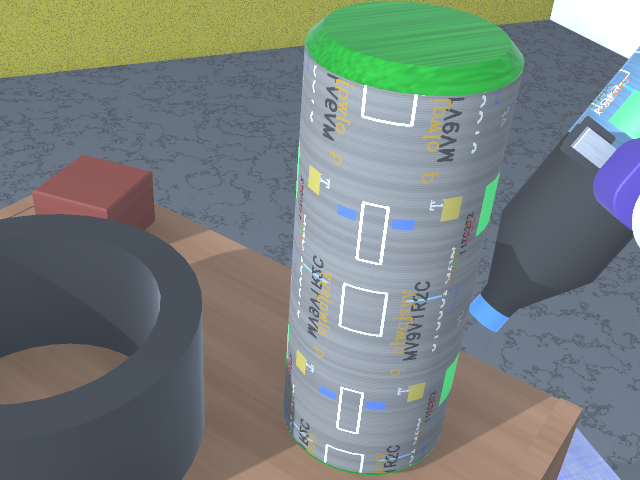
Question: Give the depth of point (x=266, y=339) relative to the camera. (Unit: cm) Tell me briefly.
Answer: The camera sees point (x=266, y=339) at a depth of 29.2 centimetres.

Question: What is the depth value of the bottle @ (x=560, y=217), in cm? Tell me briefly.
Answer: The bottle @ (x=560, y=217) sits 56.2 centimetres from the camera.

Question: From the camera, how far is the can @ (x=390, y=223), in cm? Tell me briefly.
Answer: Seen from the camera, the can @ (x=390, y=223) lies at a depth of 18.6 centimetres.

Question: Along the viewing direction, how far away is point (x=91, y=50), in cm? Tell me briefly.
Answer: Seen from the camera, point (x=91, y=50) lies at a depth of 330.9 centimetres.

Question: At what distance from the camera does point (x=513, y=300) appear, in cm? Tell me briefly.
Answer: From the viewpoint of this photo, point (x=513, y=300) is 60.4 centimetres away.

